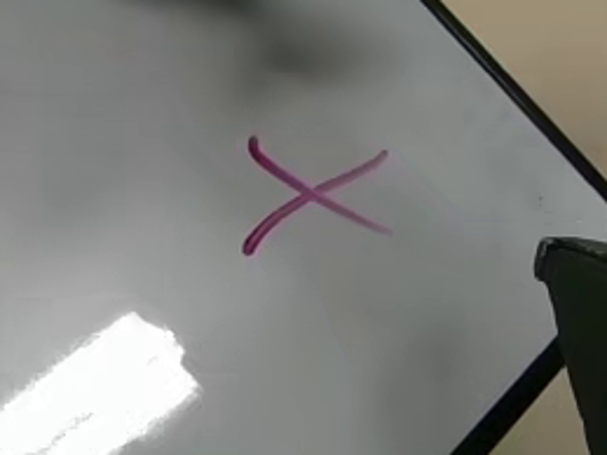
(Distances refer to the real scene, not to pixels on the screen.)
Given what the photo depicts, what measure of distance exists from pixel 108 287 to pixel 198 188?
26 millimetres

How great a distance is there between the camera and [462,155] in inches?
7.32

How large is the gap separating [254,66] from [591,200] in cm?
7.7

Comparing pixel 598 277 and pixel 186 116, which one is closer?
pixel 598 277

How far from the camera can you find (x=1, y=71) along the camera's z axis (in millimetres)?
150

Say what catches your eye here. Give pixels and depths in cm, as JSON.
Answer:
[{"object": "red cross", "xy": [312, 195], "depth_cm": 16.5}]

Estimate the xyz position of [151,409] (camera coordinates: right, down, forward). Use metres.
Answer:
(-0.022, 0.026, 0.131)

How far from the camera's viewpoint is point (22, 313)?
129 millimetres

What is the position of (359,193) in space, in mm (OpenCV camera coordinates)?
(10, -6, 170)

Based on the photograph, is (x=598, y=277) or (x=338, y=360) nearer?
(x=598, y=277)

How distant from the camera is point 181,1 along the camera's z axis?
0.173 m

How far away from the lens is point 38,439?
0.121 m

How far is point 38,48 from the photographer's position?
6.10 inches

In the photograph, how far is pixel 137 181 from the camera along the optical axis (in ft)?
0.494

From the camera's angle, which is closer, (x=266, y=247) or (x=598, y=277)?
(x=598, y=277)

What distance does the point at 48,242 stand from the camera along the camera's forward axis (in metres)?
0.137

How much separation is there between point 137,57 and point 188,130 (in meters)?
0.017

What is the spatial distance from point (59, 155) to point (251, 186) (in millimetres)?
34
